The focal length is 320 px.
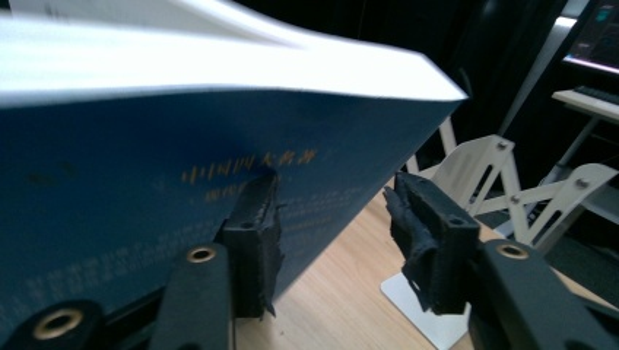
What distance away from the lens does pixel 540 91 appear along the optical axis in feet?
5.503

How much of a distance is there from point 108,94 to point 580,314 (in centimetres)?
9.4

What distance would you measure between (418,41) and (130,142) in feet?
5.400

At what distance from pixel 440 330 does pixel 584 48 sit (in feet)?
5.555

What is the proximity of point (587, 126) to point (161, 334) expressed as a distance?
6.654 ft

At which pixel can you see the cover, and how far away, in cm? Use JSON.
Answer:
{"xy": [146, 159], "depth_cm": 8.2}

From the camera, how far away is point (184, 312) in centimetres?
5.1

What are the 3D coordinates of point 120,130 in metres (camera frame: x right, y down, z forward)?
(-0.043, -0.010, 0.072)

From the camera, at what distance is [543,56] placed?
1.711 meters

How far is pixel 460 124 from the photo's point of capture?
1.835m

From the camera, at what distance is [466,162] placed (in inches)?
13.67

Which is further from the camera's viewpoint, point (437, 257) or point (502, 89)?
point (502, 89)

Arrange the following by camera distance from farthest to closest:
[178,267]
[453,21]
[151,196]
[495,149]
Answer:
[453,21]
[495,149]
[151,196]
[178,267]

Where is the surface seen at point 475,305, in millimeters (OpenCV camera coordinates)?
(37, 29, 70)

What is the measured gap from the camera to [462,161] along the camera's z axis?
13.35 inches

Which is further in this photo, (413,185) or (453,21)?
(453,21)

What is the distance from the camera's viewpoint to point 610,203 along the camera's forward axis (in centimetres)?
158.3

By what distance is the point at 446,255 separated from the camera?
0.237ft
